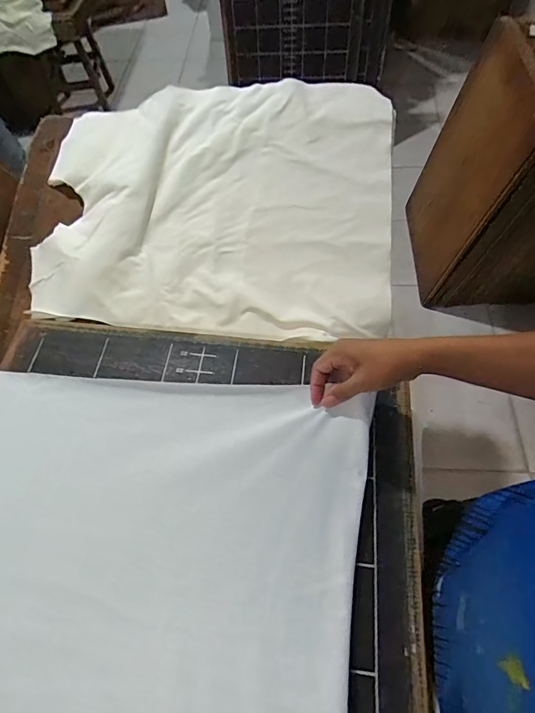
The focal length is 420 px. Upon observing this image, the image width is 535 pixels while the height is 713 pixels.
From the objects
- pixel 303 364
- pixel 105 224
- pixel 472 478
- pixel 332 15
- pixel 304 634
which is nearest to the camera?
pixel 304 634

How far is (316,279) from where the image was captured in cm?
82.2

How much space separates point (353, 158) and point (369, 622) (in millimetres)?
801

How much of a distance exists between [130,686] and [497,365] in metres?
0.505

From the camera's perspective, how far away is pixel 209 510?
0.507 m

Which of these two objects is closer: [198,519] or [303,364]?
[198,519]

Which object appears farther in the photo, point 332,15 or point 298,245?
point 332,15

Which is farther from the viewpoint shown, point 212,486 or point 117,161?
point 117,161

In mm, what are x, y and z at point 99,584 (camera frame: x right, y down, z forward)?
(-191, 260, 483)

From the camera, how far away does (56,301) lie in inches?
32.35

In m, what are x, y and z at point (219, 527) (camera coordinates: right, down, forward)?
(-0.057, 0.201, 0.497)

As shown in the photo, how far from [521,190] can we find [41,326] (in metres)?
1.427

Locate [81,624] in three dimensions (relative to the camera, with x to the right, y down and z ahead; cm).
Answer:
(-20.4, 29.4, 46.5)

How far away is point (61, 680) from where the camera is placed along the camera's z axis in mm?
442

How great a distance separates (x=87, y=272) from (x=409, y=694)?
0.812 meters

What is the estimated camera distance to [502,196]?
1.364 m

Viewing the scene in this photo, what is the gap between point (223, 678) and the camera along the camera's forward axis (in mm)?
423

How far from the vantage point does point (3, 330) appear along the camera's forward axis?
2.859 feet

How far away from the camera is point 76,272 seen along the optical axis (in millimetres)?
831

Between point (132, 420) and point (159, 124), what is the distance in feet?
2.107

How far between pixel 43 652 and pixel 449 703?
0.411 metres

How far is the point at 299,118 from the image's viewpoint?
87.4 centimetres

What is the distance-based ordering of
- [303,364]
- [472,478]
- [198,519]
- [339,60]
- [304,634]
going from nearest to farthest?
[304,634] → [198,519] → [303,364] → [472,478] → [339,60]
